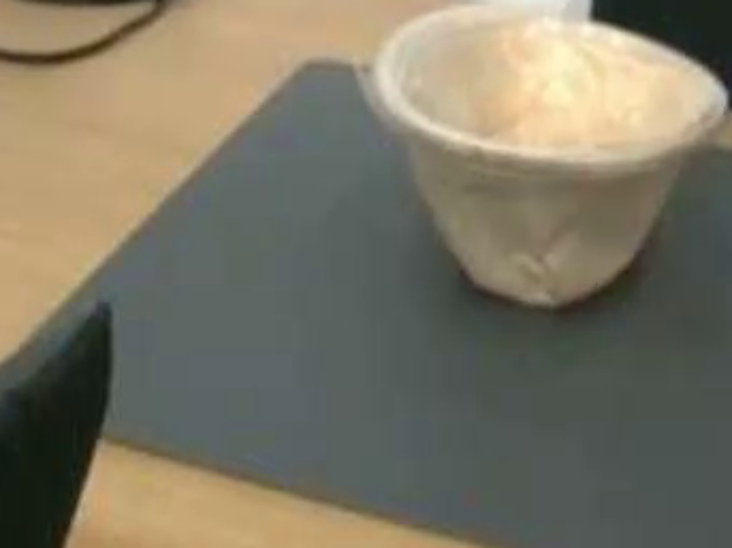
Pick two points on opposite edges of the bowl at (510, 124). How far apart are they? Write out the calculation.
Actual size ≈ 13.1 cm
Opposite edges: (384, 43), (657, 218)
Size in the image = √((657 − 384)² + (218 − 43)²) = 324 px
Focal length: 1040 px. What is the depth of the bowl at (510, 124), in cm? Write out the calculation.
Distance from the camera = focal length × actual size / size in the image = 1040 × 13.1 / 324 = 42.0 cm
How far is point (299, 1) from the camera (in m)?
0.815
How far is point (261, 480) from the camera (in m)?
0.339
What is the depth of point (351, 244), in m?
0.482
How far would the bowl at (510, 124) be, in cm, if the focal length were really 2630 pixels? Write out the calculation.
Distance from the camera = focal length × actual size / size in the image = 2630 × 13.1 / 324 = 106.3 cm
